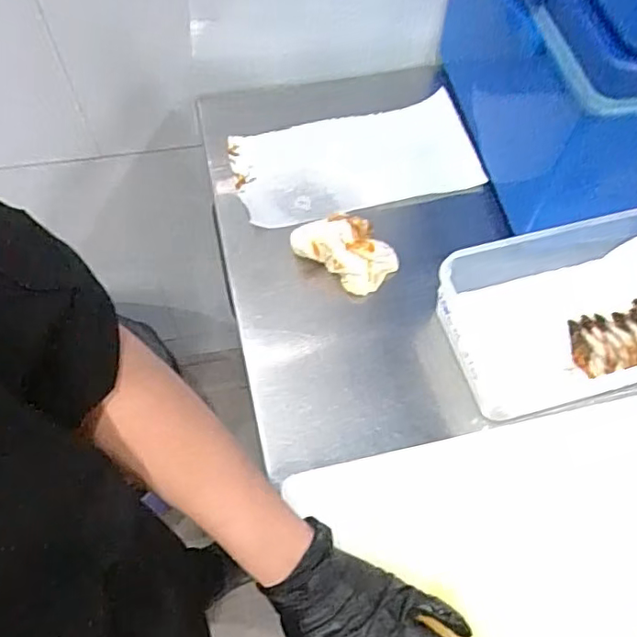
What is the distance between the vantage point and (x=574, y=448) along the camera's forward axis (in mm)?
549

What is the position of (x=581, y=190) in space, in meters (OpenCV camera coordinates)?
(0.297, -0.145, 0.659)

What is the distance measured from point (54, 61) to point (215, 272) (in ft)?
1.94

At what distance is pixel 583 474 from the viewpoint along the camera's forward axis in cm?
53.9

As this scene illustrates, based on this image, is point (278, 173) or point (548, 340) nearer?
point (548, 340)

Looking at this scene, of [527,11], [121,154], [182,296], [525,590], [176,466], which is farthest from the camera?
[182,296]

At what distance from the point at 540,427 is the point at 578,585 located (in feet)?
0.45

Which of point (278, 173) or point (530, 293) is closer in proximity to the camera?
point (530, 293)

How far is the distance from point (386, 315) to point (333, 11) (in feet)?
1.72

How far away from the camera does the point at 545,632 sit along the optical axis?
1.544ft

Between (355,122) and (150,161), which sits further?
(150,161)

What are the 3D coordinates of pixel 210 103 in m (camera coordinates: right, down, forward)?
(-0.159, -0.317, 0.859)

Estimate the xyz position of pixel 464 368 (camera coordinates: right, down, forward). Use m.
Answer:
(0.141, 0.048, 0.563)

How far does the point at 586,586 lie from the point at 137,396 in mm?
405

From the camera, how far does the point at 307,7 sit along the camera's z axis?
0.87 m

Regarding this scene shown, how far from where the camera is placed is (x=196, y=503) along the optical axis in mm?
387

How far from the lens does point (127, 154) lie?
930mm

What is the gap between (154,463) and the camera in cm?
36.5

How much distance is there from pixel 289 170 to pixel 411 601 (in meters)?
0.52

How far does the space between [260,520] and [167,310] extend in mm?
985

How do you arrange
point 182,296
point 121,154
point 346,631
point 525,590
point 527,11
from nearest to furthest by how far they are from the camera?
point 346,631, point 525,590, point 527,11, point 121,154, point 182,296

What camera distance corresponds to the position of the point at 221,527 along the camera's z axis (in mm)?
400

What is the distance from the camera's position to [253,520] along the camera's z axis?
1.340 ft
